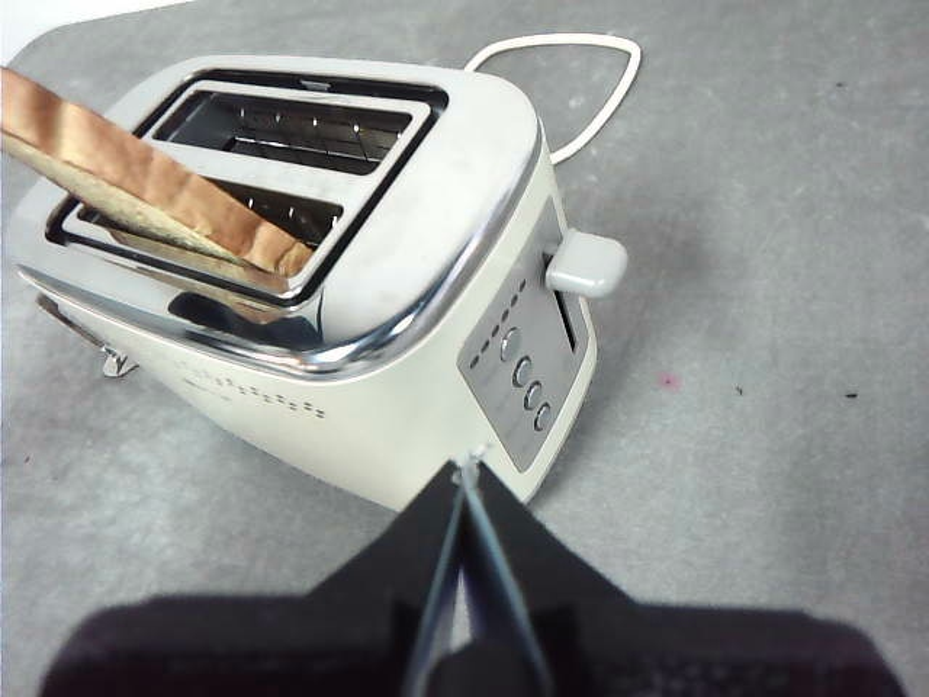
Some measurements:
Would the white lever make it through a 51 mm-wide passage? Answer yes or no.
yes
